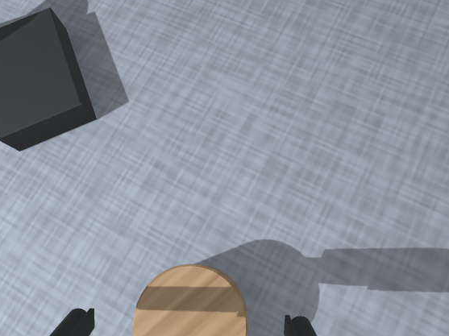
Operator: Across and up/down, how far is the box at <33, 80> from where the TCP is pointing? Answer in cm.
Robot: Aiming the tool tip at the box without moving forward requires 11.1cm left and 11.9cm up.
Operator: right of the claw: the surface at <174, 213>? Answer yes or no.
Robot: no
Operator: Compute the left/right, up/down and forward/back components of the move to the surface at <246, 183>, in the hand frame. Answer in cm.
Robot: The gripper-frame move from the fingertips to the surface at <246, 183> is 3.1cm right, 5.2cm up and 7.1cm forward.
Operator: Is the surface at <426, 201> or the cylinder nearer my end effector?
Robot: Of the two candidates, the surface at <426, 201> and the cylinder, the one nearest the TCP is the cylinder.
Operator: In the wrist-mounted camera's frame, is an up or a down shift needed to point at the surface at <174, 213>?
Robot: In the camera picture, the vertical way to aim at the surface at <174, 213> is up.
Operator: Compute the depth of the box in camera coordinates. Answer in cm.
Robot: The scene depth at the box is 20.6cm.
